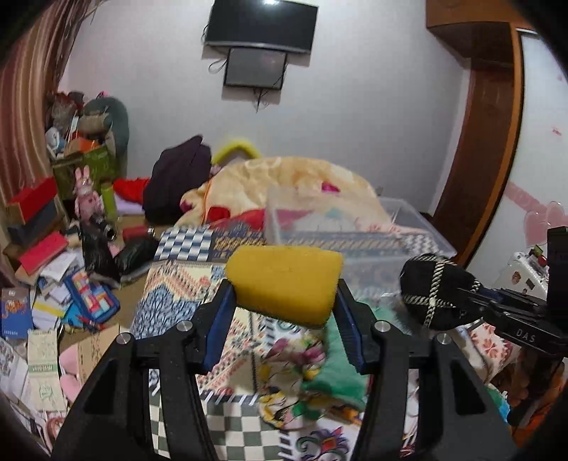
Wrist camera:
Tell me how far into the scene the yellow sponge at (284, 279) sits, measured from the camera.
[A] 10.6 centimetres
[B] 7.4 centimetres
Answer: A
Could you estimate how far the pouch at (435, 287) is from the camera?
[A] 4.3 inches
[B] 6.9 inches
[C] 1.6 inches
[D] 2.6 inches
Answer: B
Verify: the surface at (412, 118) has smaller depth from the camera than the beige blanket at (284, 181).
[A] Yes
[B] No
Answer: B
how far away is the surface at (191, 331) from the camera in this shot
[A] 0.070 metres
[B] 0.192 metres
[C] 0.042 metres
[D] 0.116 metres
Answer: A
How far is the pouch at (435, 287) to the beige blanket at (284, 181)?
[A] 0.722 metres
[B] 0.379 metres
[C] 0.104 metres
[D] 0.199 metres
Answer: A
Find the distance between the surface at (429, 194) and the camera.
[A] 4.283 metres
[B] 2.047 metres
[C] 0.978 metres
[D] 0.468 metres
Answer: B
